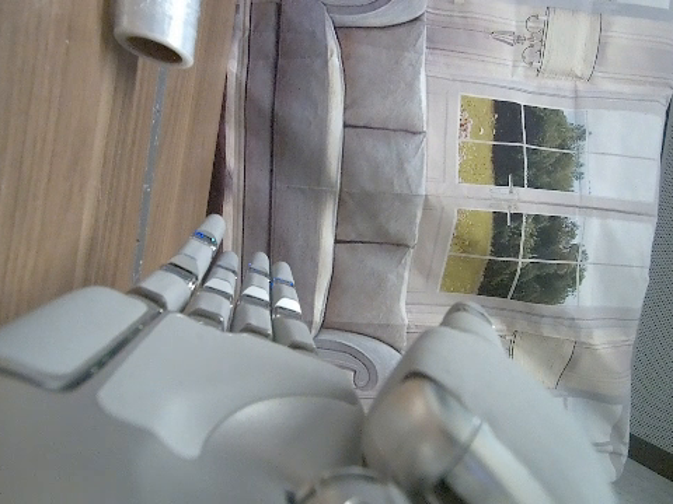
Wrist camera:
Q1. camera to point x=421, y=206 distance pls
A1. 56.4 cm

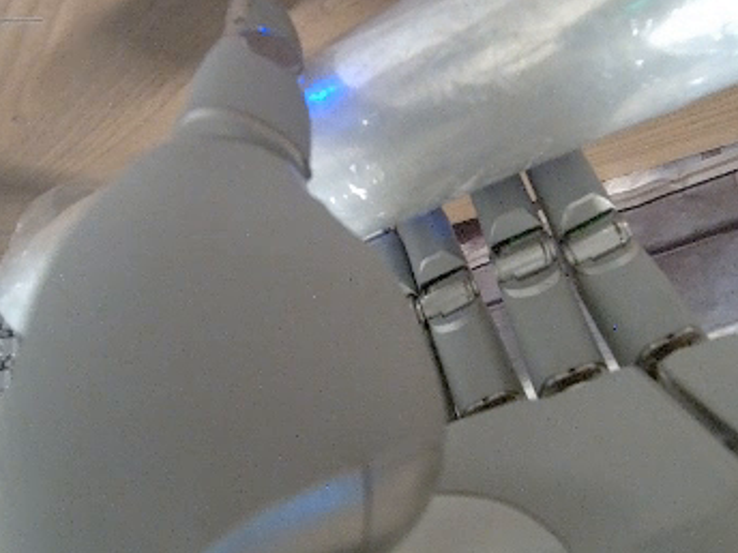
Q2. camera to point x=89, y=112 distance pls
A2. 30.4 cm

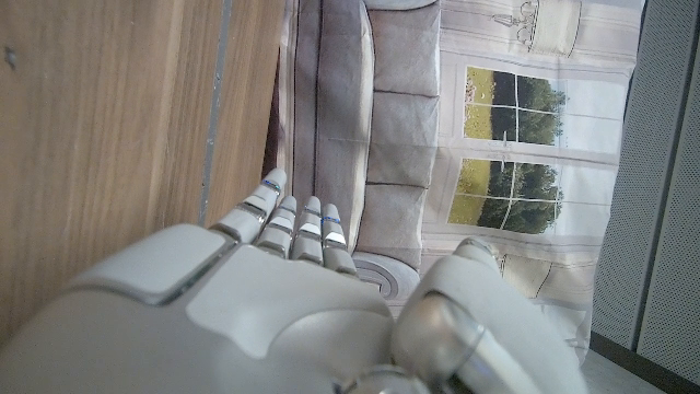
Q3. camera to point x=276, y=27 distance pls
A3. 45.5 cm

